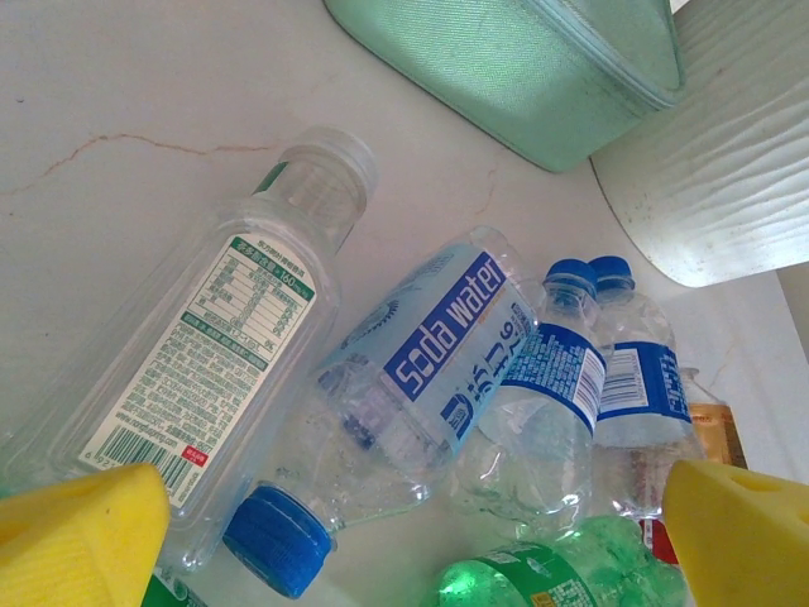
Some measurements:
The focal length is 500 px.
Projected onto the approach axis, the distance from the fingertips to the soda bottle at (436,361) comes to 8.2 centimeters.
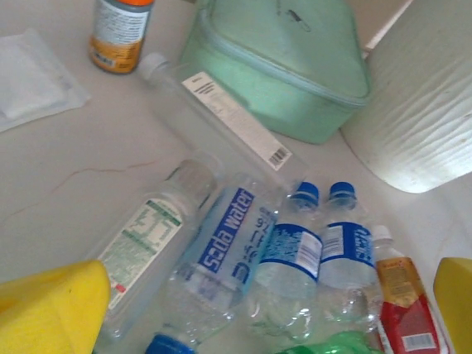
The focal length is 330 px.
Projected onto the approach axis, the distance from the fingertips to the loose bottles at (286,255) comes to 13.8 centimeters.
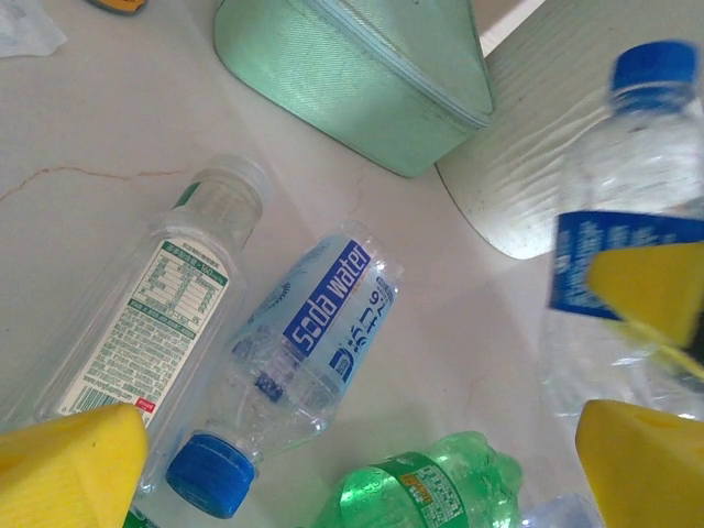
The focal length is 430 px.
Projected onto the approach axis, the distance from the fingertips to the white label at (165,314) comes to 6.4 centimeters.
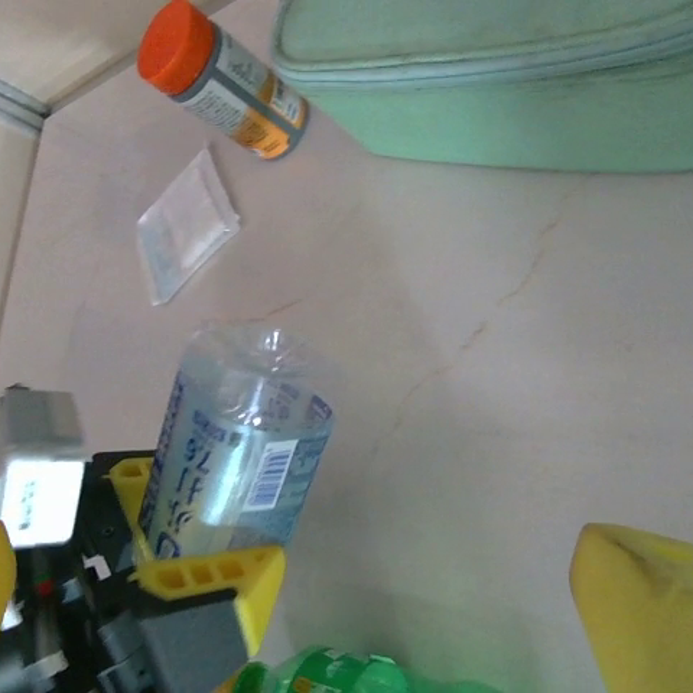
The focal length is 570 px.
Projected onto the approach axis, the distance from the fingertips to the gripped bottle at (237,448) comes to 9.5 centimeters.
